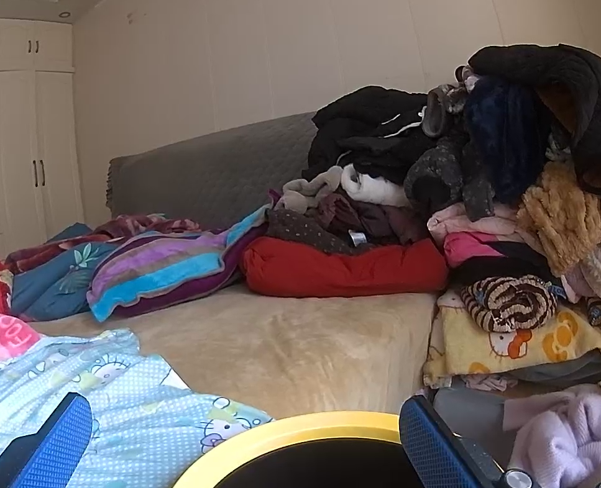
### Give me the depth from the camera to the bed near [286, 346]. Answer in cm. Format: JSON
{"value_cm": 61.9}

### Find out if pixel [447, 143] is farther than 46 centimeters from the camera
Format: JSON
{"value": true}

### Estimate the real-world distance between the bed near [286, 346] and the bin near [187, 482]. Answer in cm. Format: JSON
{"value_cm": 37.6}

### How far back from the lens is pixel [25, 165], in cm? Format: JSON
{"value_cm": 242.4}

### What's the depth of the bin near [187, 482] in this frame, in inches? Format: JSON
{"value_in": 9.8}

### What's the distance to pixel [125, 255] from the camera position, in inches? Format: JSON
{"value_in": 35.9}

